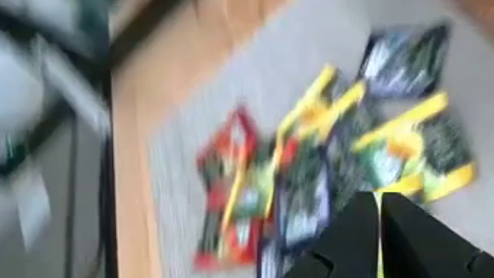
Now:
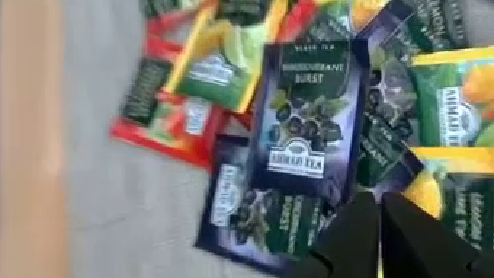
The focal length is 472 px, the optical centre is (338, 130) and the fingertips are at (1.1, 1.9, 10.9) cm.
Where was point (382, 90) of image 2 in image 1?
[341, 175]
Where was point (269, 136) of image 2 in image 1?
[284, 223]
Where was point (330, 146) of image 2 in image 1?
[317, 211]
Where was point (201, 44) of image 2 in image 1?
[239, 188]
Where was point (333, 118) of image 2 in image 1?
[315, 193]
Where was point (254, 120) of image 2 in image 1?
[275, 217]
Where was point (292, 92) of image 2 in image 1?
[292, 190]
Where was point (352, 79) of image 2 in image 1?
[322, 169]
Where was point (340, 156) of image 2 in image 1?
[324, 214]
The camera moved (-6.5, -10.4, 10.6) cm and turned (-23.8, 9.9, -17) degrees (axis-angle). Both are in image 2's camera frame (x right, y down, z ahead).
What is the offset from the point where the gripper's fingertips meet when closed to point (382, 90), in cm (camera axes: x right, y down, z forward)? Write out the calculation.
In image 1: (341, 175)
Lens distortion: small
With the camera's turn undone = (341, 175) rotated by (23.8, -9.9, 17) degrees = (273, -39)
Parallax in y = -39 − 90 = -129 px
Pixels from centre = -39 − 130 = -169 px
Depth = (focal length × move down − pixels from centre × move ahead) / parallax = (472 × (-10.4) − (-169) × 10.6) / (-129) = (-4908.8 − (-1791.4)) / (-129) = -3117.4 / (-129) = 24.2 cm
Right of the camera = (x − centre x) × depth / focal length = (382 − 338) × 24.2 / 472 = 2.3 cm
Down from the camera = (y − centre y) × depth / focal length = (90 − 130) × 24.2 / 472 = -2.1 cm
Offset = (right, down, depth) − fingertips = (2.3, -2.1, 24.2) − (1.1, 1.9, 10.9) = (1.2, -4.0, 13.3) cm
Between the fingers? no
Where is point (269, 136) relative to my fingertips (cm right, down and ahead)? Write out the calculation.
In image 1: (284, 223)
Lens distortion: small
With the camera's turn undone = (284, 223) rotated by (23.8, -9.9, 17) degrees = (201, -8)
Parallax in y = -8 − 136 = -144 px
Pixels from centre = -8 − 130 = -138 px
Depth = (focal length × move down − pixels from centre × move ahead) / parallax = (472 × (-10.4) − (-138) × 10.6) / (-144) = (-4908.8 − (-1462.8)) / (-144) = -3446 / (-144) = 23.9 cm
Right of the camera = (x − centre x) × depth / focal length = (269 − 338) × 23.9 / 472 = -3.5 cm
Down from the camera = (y − centre y) × depth / focal length = (136 − 130) × 23.9 / 472 = 0.3 cm
Offset = (right, down, depth) − fingertips = (-3.5, 0.3, 23.9) − (1.1, 1.9, 10.9) = (-4.6, -1.6, 13.0) cm
Between the fingers? no
